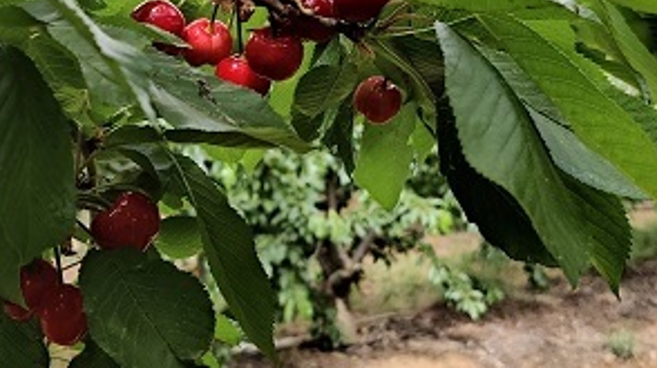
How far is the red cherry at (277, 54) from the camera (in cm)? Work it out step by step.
Edges: (244, 53), (304, 53)
Physical size ≈ 2.4 cm
Size in pixels = 304 − 244 = 60 px
Focal length ≈ 1010 px
Distance from the camera = focal length × physical size / size in pixels = 1010 × 2.4 / 60 = 40.4 cm
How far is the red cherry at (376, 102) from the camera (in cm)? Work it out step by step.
Edges: (353, 100), (403, 100)
Physical size ≈ 2.2 cm
Size in pixels = 403 − 353 = 50 px
Distance from the camera = focal length × physical size / size in pixels = 1010 × 2.2 / 50 = 44.4 cm
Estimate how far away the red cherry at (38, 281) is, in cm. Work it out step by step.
Edges: (57, 268), (26, 306)
Physical size ≈ 2.0 cm
Size in pixels = √((57 − 26)² + (306 − 268)²) = 49 px
Distance from the camera = focal length × physical size / size in pixels = 1010 × 2.0 / 49 = 41.2 cm
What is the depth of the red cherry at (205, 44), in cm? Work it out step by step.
Edges: (183, 39), (232, 39)
Physical size ≈ 2.2 cm
Size in pixels = 232 − 183 = 49 px
Distance from the camera = focal length × physical size / size in pixels = 1010 × 2.2 / 49 = 45.3 cm
